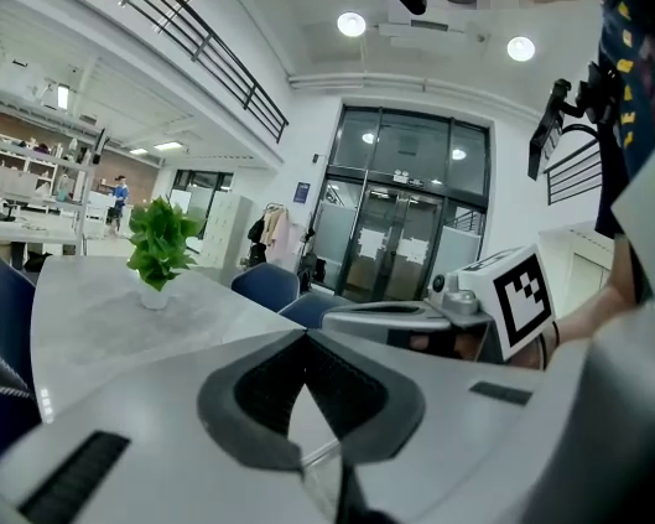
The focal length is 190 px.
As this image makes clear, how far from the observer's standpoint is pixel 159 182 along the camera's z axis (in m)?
4.799

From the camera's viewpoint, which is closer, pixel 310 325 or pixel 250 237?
pixel 310 325

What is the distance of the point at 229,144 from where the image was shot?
293.6 centimetres

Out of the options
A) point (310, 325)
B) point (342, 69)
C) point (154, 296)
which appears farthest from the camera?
point (342, 69)

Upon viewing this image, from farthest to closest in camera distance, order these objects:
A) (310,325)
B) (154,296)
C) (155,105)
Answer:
(155,105), (310,325), (154,296)

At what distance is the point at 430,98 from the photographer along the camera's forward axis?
2933mm

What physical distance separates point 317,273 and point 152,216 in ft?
12.417

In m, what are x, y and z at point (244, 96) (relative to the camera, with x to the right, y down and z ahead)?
(-1.435, -2.990, 2.381)

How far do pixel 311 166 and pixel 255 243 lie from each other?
80.11 inches

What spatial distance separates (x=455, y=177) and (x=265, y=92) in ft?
14.187

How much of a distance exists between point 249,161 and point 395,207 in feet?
11.683

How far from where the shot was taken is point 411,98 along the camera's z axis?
3.044m

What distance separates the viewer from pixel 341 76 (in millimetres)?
2953

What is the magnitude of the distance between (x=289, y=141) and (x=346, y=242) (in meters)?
2.712

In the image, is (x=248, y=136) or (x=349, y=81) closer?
(x=248, y=136)

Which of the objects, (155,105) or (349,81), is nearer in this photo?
(155,105)

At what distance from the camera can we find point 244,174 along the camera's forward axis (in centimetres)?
408.2

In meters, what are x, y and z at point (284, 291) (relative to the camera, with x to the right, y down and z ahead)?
(-0.234, 0.165, 0.999)

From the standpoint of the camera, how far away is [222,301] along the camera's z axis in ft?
2.047

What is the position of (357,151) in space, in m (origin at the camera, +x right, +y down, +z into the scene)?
(0.722, -2.464, 3.778)

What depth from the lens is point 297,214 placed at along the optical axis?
12.001 feet

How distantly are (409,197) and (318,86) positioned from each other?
337.6 cm

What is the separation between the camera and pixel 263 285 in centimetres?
102.3
